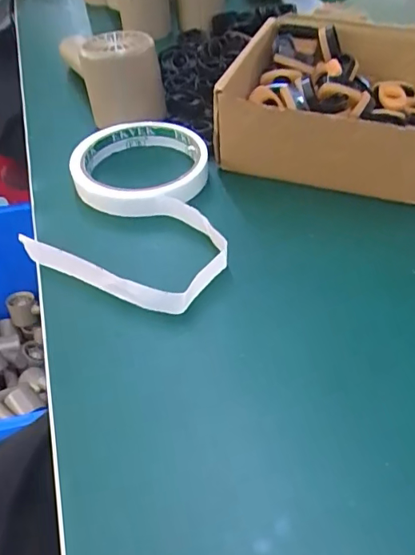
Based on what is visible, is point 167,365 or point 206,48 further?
point 206,48

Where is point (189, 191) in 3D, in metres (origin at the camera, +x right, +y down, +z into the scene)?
(-0.012, -0.055, 0.331)

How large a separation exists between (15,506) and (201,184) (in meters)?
0.237

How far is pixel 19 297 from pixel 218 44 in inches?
29.35

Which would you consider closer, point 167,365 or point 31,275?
point 167,365

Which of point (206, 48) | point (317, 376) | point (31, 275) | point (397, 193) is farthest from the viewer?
point (31, 275)

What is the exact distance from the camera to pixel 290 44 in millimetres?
385

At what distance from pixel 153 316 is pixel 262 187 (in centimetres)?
12.8

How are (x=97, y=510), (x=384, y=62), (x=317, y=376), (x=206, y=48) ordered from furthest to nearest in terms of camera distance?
(x=206, y=48) > (x=384, y=62) > (x=97, y=510) > (x=317, y=376)

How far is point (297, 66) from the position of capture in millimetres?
383

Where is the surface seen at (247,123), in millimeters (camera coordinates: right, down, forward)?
(25, -96, 318)

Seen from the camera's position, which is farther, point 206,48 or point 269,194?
point 206,48

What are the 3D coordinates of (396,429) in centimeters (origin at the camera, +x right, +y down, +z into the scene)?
(8.8, 7.1, 22.5)

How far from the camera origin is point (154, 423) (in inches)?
11.30

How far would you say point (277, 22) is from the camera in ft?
1.304

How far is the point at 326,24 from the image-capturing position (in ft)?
1.337

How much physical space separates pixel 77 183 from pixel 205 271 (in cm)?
12.1

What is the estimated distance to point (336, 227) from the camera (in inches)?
12.71

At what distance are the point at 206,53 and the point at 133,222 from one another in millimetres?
209

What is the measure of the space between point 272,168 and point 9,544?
289mm

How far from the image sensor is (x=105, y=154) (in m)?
0.380

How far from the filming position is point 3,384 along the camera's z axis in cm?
91.6

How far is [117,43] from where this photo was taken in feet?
1.246
